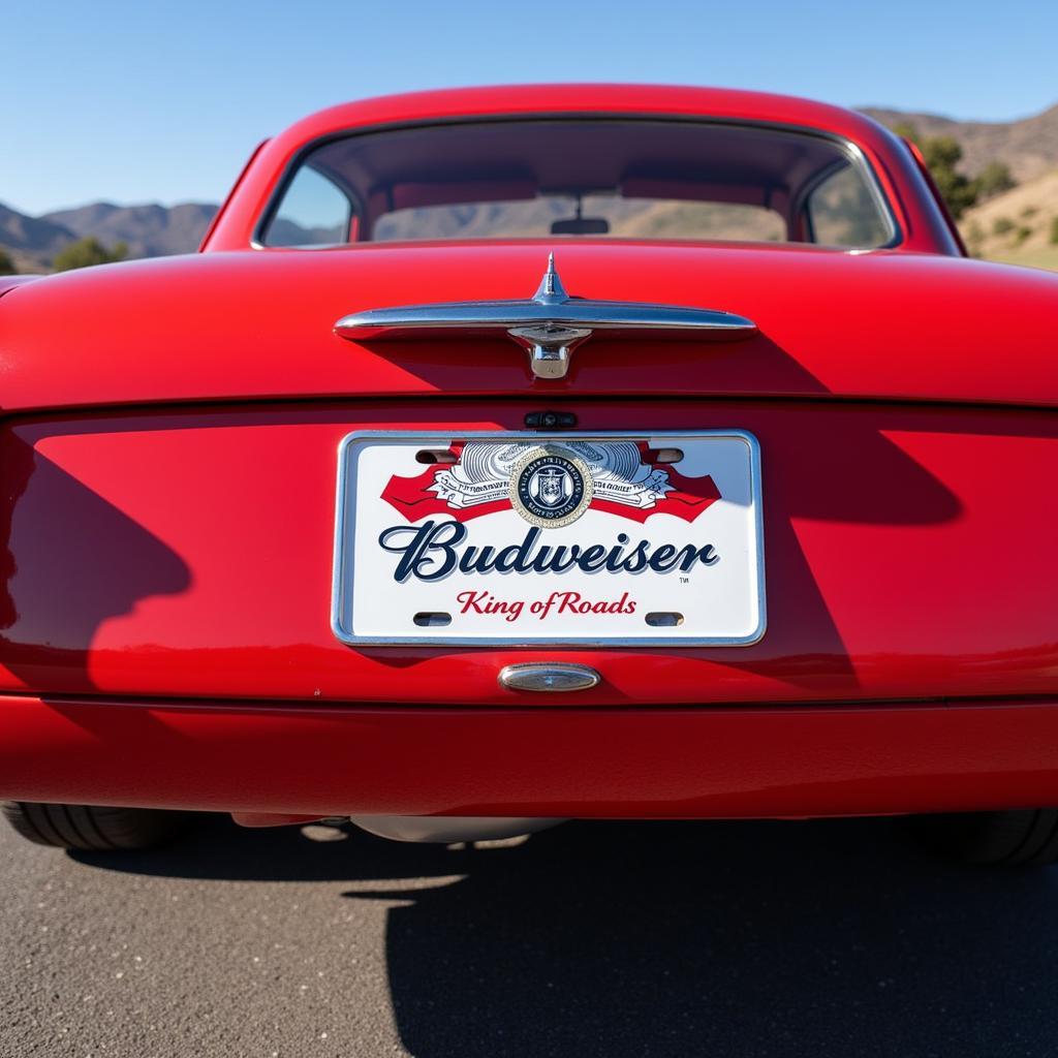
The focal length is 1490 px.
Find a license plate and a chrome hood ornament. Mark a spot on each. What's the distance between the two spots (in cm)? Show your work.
License plate: at (550, 537), depth ~ 113.7 cm
Chrome hood ornament: at (543, 322), depth ~ 112.6 cm
Gap in the image plane ~ 16.3 cm
Depth gap = 113.7 - 112.6 = 1.1 cm
Straight-line distance = sqrt(gap in the image plane**2 + depth gap**2) = sqrt(16.3**2 + 1.1**2) = 16.3 cm
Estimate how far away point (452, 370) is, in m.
1.158
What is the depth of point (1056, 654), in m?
1.146
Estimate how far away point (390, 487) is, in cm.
115.0
